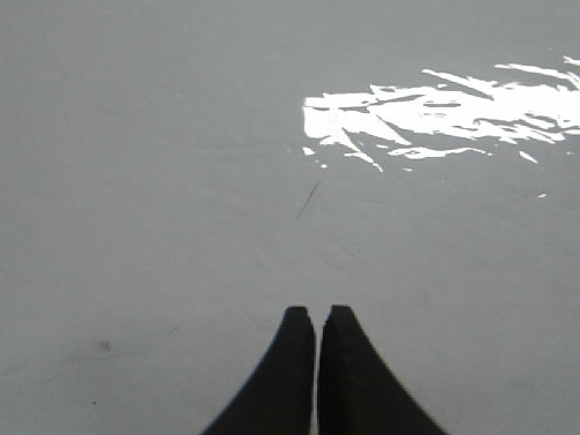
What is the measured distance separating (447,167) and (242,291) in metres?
0.090

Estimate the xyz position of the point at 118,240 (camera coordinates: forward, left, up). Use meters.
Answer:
(0.206, 0.061, -0.008)

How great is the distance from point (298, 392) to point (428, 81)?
0.172 metres

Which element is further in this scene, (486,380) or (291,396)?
(486,380)

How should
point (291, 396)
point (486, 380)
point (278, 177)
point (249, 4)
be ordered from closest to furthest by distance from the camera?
point (291, 396) < point (486, 380) < point (278, 177) < point (249, 4)

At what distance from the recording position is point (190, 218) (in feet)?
0.682

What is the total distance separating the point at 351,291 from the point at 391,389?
4.56 inches

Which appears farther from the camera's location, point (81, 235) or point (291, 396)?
point (81, 235)

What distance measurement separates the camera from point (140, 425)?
188 mm

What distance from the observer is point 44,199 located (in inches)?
8.29

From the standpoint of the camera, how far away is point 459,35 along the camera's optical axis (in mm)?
232

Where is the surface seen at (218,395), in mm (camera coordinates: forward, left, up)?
(190, 23, -57)

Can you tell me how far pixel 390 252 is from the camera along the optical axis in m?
0.204

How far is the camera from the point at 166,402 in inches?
7.46

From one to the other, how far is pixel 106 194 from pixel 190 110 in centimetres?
4.5

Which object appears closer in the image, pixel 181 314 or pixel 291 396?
pixel 291 396

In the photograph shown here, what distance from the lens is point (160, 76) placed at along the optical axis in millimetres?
225

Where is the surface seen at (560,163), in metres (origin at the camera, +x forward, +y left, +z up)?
(0.214, -0.104, 0.021)

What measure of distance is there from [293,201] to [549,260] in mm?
95

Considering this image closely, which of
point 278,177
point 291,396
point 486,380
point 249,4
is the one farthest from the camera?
point 249,4

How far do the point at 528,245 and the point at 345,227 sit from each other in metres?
0.067

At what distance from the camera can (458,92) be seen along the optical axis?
0.224 m

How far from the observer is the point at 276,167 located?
21.4cm
